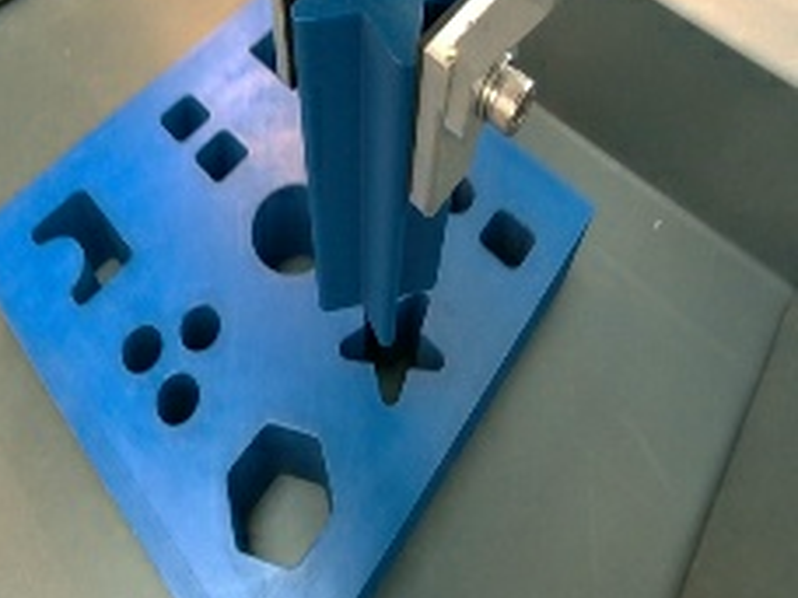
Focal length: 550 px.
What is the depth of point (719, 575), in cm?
23.3
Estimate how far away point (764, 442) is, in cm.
25.8
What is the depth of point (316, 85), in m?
0.126
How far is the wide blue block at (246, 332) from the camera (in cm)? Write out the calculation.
True span ≈ 24.1 cm
Edge pixels: (21, 196), (451, 457)
Span in the image = √((451 − 21)² + (457 − 196)²) = 503 px
Depth = focal length × true span ÷ span in the image = 550 × 24.1 ÷ 503 = 26.4 cm
